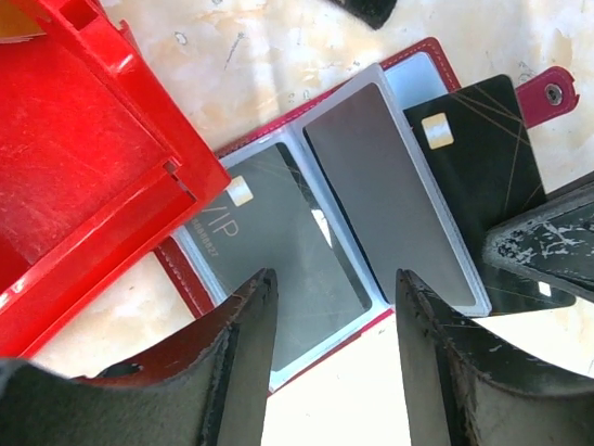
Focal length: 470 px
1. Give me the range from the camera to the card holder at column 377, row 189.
182 millimeters
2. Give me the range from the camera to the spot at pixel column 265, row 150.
209 millimeters
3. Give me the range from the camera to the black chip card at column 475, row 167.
156 millimeters
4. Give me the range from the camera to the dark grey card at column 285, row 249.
212 millimeters
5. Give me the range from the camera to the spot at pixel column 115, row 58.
125 millimeters
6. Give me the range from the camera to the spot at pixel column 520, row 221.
149 millimeters
